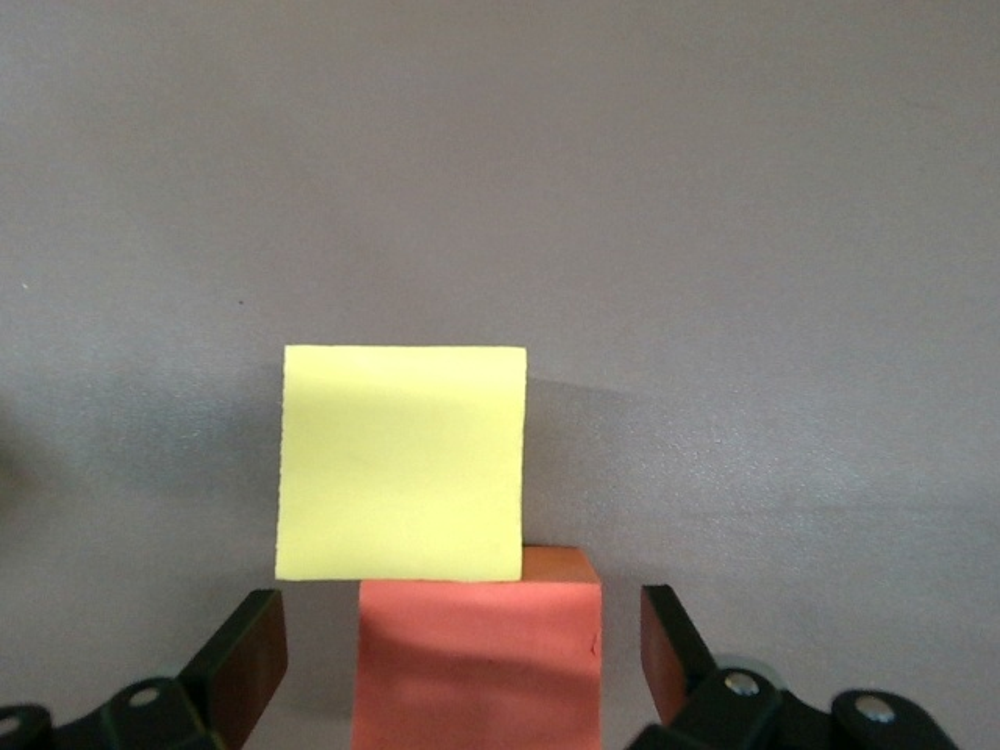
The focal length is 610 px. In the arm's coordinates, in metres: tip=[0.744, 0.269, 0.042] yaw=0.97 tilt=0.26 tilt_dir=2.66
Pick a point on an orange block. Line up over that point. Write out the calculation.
Orange block: at (466, 664)
Spot straight below the gripper: (463, 597)
Offset right in the image ~ 0.002 m
Offset up in the image ~ -0.012 m
Image right, in the arm's axes = (cos(yaw), sin(yaw)) = (cos(0.97), sin(0.97)) = (0.565, 0.825)
Image up, in the arm's axes = (-sin(yaw), cos(yaw)) = (-0.825, 0.565)
Move = offset right * image right + offset up * image up = 0.002 * (0.565, 0.825) + (-0.012) * (-0.825, 0.565) = (0.011, -0.005) m
Target = tip + move = (0.744, 0.269) + (0.011, -0.005) = (0.755, 0.264) m
Length of the move = sqrt(0.011**2 + (-0.005)**2) = 0.012 m
Lined up before moving (within 0.02 m)? 0.012 < 0.02, so yes
